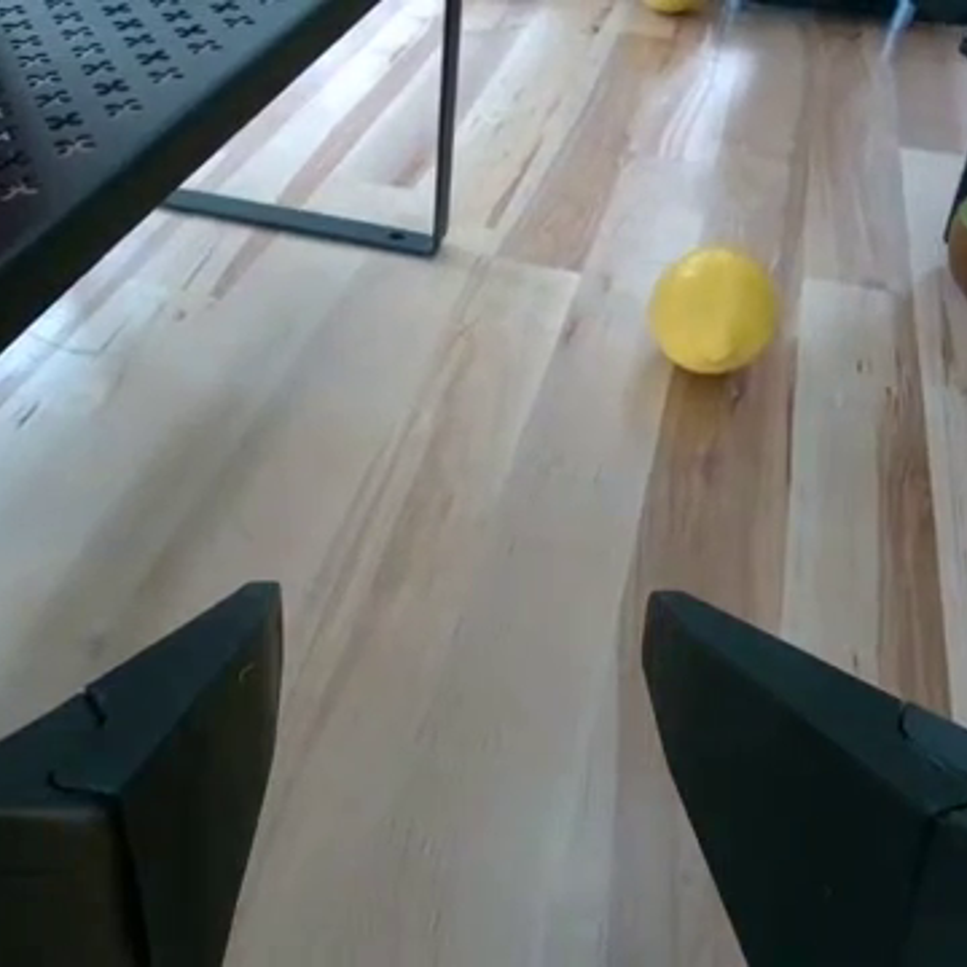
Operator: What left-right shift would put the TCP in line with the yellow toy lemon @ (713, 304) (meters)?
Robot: 0.100 meters to the right
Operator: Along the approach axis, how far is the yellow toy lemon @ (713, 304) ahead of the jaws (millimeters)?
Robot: 207 millimeters
